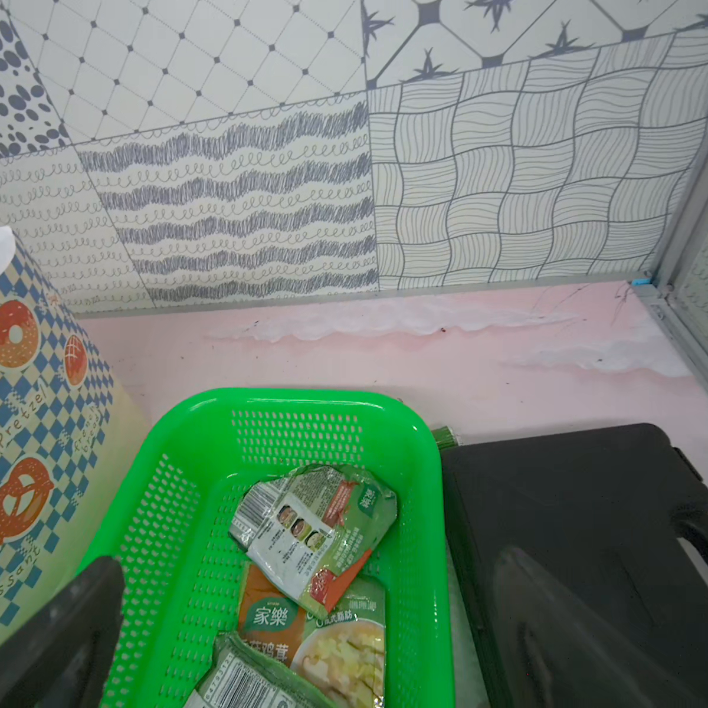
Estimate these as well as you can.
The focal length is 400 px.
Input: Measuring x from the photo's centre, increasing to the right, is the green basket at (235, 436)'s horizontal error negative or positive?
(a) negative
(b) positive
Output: a
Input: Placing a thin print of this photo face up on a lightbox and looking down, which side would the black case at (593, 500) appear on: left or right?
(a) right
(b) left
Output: a
